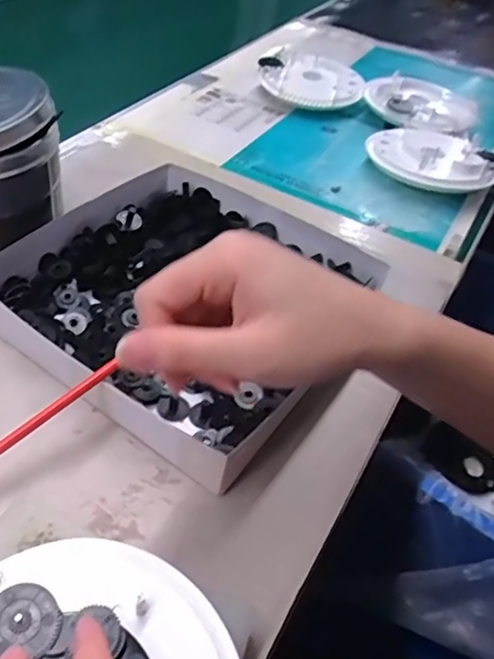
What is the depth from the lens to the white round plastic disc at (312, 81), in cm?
64.5
